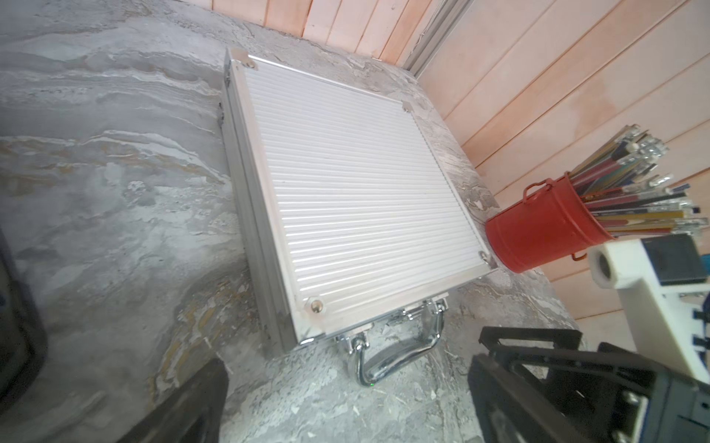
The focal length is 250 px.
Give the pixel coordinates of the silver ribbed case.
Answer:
(357, 199)

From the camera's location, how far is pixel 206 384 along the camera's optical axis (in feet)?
0.265

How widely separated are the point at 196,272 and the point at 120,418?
0.074m

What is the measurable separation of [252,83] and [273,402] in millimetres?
202

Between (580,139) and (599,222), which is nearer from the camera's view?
(599,222)

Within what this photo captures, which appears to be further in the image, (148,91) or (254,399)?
(148,91)

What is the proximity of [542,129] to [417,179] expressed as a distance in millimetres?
371

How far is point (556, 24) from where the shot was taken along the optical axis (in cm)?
40.1

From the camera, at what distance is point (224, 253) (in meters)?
0.178

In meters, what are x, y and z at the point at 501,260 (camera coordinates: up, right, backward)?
(-0.045, 0.223, -0.363)

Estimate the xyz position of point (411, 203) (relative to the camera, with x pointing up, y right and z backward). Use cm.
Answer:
(1.8, 5.2, -20.9)

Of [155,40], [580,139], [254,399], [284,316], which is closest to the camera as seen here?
[284,316]

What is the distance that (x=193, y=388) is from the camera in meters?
0.077

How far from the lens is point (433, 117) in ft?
1.565

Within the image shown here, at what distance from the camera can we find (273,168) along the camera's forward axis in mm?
156

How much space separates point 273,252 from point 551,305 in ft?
1.450

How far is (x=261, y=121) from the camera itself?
0.168 metres

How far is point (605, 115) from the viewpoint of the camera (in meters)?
0.383
